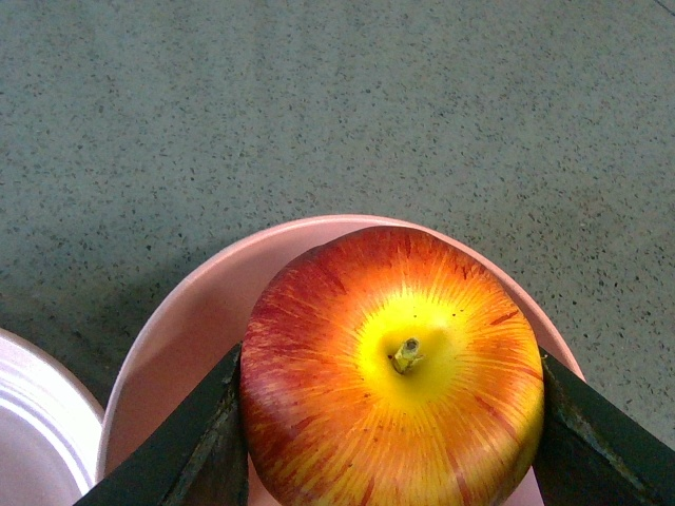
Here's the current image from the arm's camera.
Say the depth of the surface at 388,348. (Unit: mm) About 83 millimeters
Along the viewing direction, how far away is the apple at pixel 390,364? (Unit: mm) About 82 millimeters
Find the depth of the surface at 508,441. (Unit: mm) About 75 millimeters
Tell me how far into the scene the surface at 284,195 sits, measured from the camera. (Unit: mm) About 209 millimeters
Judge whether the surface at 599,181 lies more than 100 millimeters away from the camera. Yes
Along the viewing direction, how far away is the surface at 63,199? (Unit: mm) About 191 millimeters
